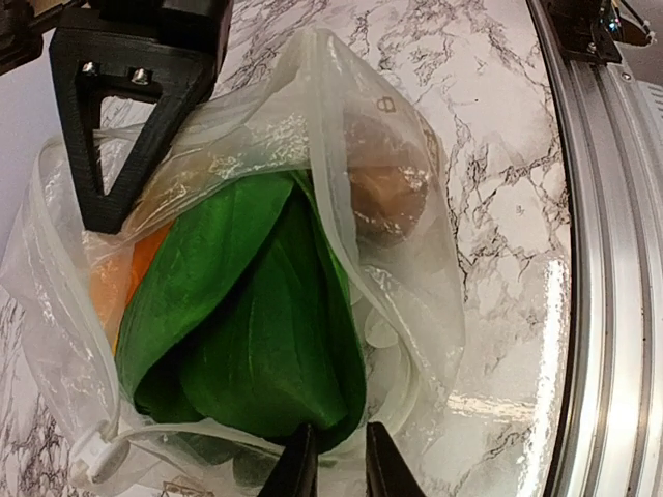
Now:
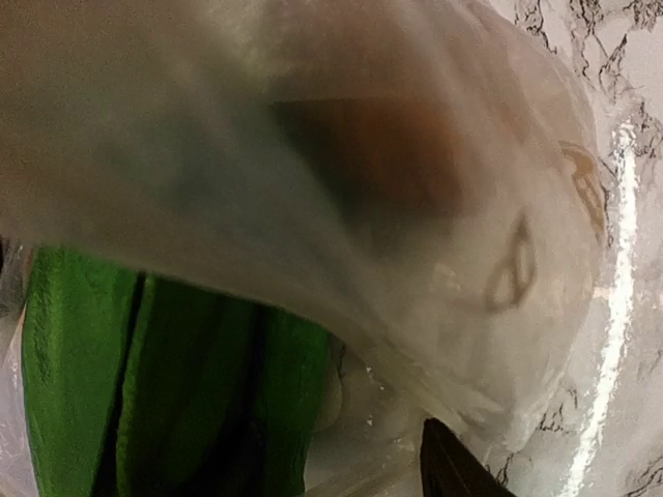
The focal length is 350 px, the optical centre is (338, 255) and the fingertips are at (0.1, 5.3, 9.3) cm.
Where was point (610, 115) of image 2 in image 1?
[475, 235]
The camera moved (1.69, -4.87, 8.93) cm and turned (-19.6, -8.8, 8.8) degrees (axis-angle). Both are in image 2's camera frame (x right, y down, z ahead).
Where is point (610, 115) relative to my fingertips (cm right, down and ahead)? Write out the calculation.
Same point in image 1: (475, 235)
Lens distortion: too large to triangulate
Estimated depth ~ 8.7 cm
Right of the camera ~ 9.2 cm
Down from the camera ~ -4.7 cm
Offset = (right, down, depth) - fingertips = (9.2, -4.7, 8.7) - (0.1, 5.3, 9.3) = (9.1, -10.0, -0.6) cm
Would the fingertips close on that exact spot? no
